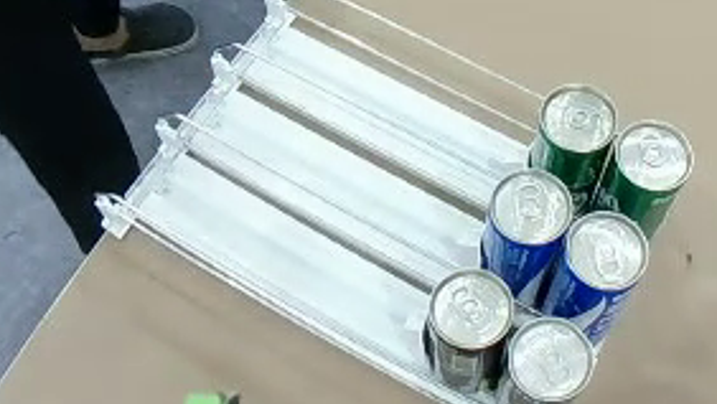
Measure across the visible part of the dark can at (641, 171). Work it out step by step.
Real size ≈ 4.8 cm
Opposite edges: (613, 156), (678, 191)
Size in pixels = √((678 - 613)² + (191 - 156)²) = 74 px
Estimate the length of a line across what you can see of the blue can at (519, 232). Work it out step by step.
Real size ≈ 4.6 cm
Opposite edges: (488, 221), (560, 247)
Size in pixels = √((560 - 488)² + (247 - 221)²) = 77 px
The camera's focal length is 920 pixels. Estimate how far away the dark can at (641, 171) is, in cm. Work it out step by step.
Depth = focal length · real size / size in pixels = 920 · 4.8 / 74 = 59.7 cm
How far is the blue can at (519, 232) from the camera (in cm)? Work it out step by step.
Depth = focal length · real size / size in pixels = 920 · 4.6 / 77 = 55.0 cm
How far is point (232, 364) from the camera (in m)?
0.636
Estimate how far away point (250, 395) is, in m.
0.625
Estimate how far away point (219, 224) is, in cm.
68.2
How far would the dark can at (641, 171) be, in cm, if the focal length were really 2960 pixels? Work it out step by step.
Depth = focal length · real size / size in pixels = 2960 · 4.8 / 74 = 192.0 cm
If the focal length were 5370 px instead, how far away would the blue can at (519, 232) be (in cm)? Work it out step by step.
Depth = focal length · real size / size in pixels = 5370 · 4.6 / 77 = 320.8 cm
